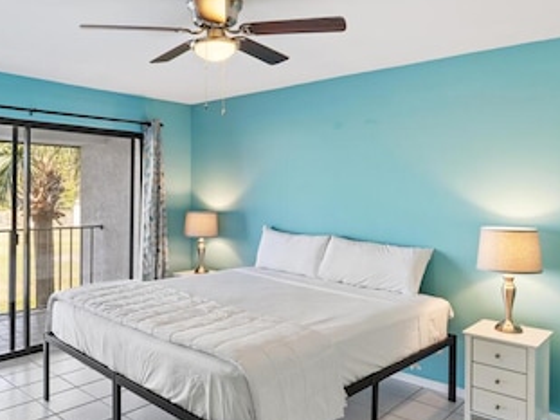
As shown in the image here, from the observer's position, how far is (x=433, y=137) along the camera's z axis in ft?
12.6

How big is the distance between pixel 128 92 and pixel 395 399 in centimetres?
374

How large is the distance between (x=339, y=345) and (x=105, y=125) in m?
3.43

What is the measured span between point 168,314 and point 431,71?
105 inches

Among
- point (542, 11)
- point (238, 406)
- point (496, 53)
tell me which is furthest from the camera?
point (496, 53)

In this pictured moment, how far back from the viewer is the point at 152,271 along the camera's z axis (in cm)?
503

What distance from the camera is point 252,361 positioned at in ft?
7.04

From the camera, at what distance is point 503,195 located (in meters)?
3.52

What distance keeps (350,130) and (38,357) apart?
3437 millimetres

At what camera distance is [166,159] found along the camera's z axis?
5422 mm

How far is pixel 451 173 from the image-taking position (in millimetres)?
3750

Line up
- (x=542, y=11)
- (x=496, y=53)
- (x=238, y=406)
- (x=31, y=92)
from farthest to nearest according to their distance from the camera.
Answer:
(x=31, y=92) → (x=496, y=53) → (x=542, y=11) → (x=238, y=406)

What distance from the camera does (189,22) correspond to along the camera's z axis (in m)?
2.88

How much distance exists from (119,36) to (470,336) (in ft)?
9.77

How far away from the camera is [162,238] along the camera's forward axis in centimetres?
514

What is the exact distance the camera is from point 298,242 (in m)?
4.41

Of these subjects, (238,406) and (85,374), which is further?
(85,374)

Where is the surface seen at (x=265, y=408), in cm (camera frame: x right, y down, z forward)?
(-7, 84, 209)

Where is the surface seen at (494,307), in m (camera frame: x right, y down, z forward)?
(1.50, 0.68, 3.57)

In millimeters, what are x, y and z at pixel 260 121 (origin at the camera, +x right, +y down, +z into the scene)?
(-221, -918, 4990)

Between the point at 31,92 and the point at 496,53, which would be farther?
the point at 31,92

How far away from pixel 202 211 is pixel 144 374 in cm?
311

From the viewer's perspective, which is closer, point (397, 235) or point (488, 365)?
point (488, 365)
